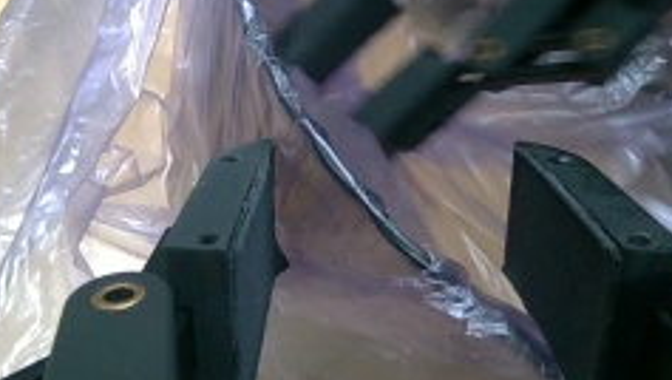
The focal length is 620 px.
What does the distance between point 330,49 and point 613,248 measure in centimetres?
10.6

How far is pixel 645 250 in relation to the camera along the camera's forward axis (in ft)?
0.203

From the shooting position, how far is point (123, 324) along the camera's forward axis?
2.73 inches

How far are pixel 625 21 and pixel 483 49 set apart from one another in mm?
30

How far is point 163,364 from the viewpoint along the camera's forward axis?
6.4 cm

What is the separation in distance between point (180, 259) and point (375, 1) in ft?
0.324

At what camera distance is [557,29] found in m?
0.134

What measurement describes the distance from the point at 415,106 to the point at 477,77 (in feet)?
0.051

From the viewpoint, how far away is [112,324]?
0.069 m

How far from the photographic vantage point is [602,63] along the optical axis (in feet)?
0.425

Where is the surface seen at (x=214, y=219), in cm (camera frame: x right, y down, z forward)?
(-1.6, 0.4, 8.4)

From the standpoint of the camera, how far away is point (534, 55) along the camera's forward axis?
13.5 centimetres

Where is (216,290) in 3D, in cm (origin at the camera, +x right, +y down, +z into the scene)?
(-1.5, 1.3, 7.8)

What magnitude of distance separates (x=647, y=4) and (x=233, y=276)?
104mm

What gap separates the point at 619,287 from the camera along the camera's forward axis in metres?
0.063

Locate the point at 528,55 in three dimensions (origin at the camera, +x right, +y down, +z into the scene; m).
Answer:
(0.043, -0.030, 0.135)

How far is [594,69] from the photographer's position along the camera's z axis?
0.429ft
